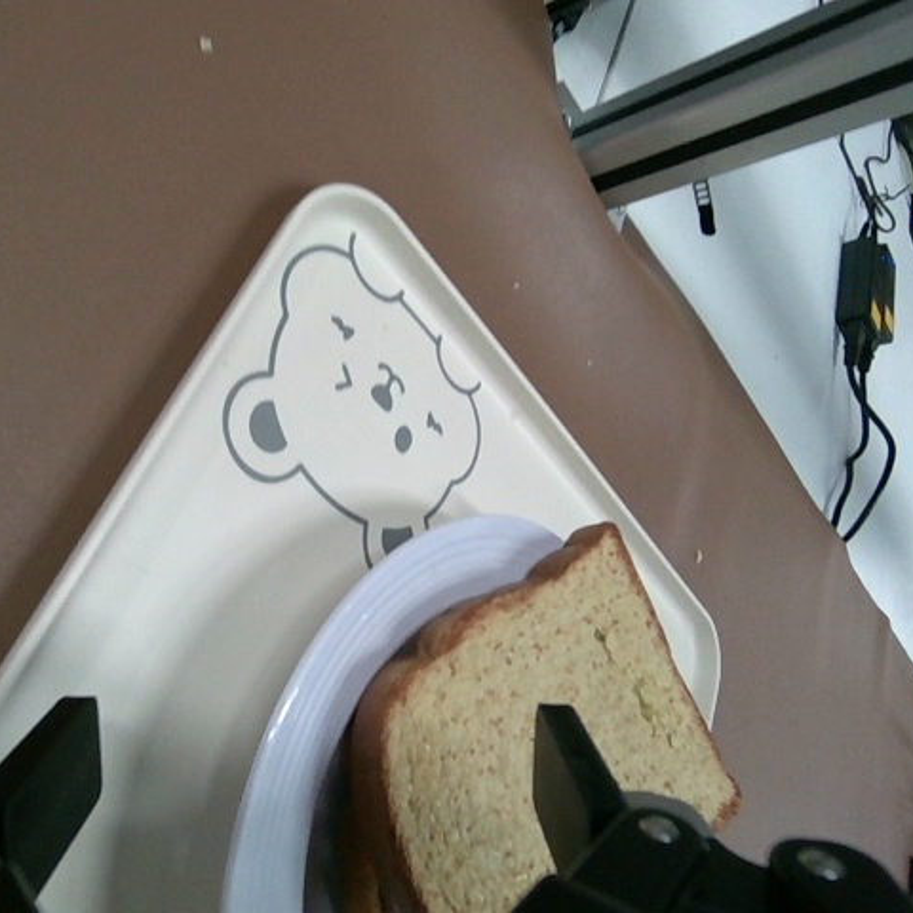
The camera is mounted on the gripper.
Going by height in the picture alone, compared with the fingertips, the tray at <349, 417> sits higher.
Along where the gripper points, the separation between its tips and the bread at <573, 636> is 0.083 metres.
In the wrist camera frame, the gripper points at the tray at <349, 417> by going up.
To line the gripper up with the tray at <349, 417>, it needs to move 0.004 metres to the right.
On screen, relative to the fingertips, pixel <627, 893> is lower.
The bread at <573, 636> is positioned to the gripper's right.
